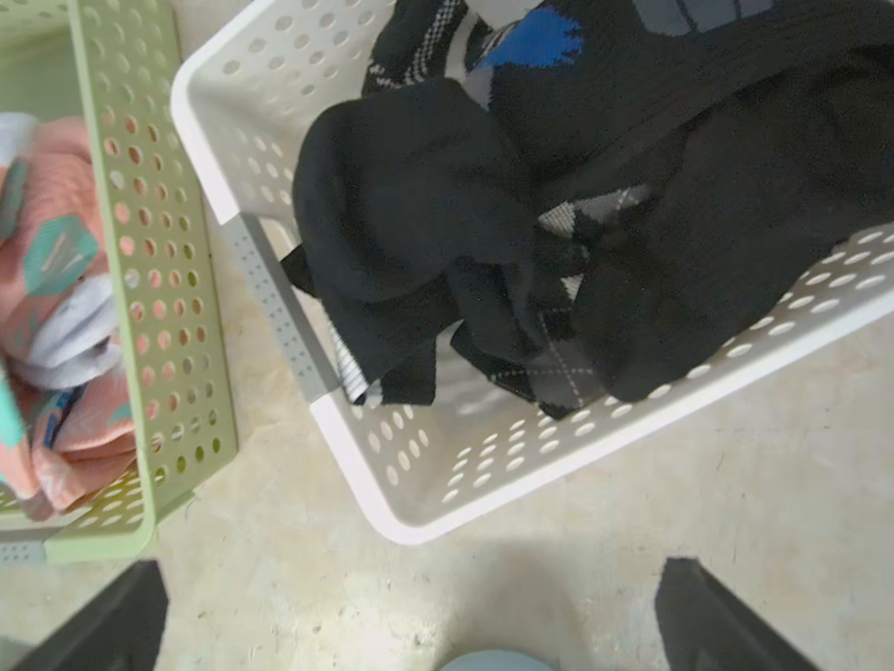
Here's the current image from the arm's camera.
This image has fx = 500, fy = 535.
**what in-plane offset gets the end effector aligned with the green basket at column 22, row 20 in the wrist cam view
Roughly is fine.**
left 244 mm, up 84 mm

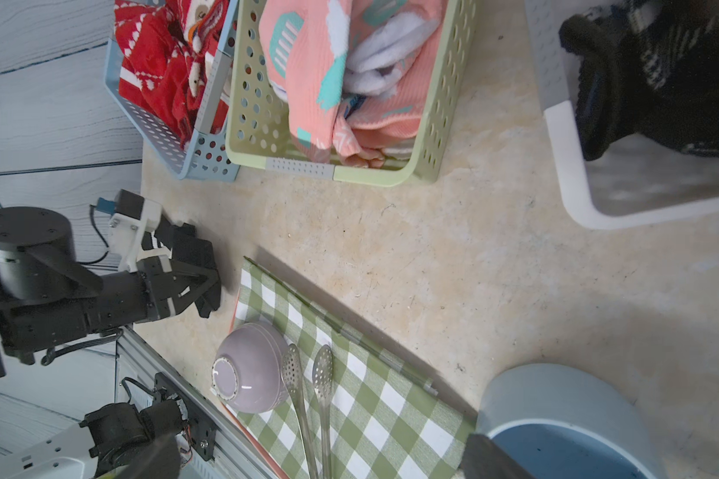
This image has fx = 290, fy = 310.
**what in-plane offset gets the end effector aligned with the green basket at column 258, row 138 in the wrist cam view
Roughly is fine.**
left 76 mm, up 70 mm

